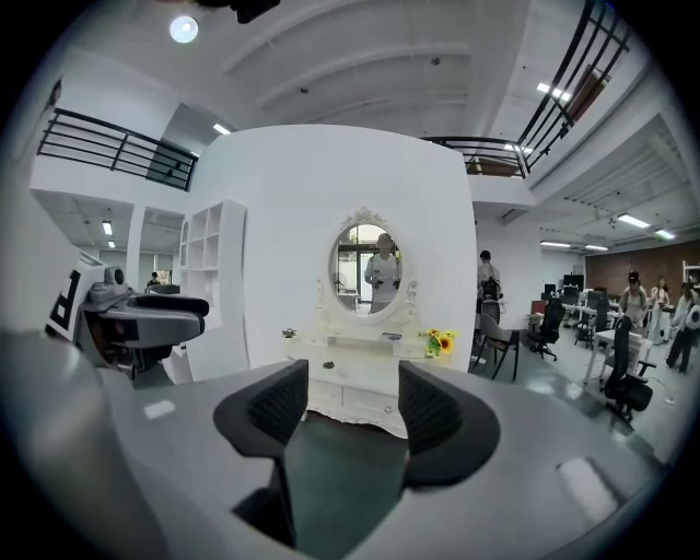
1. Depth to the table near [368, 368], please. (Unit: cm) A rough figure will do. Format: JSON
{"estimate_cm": 74}
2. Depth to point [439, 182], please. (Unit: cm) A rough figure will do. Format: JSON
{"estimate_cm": 88}
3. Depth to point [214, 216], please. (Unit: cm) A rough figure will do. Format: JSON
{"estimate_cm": 131}
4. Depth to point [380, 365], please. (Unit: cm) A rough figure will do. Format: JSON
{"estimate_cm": 75}
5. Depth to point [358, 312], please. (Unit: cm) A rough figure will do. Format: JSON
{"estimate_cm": 103}
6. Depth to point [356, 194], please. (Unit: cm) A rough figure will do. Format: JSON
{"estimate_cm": 103}
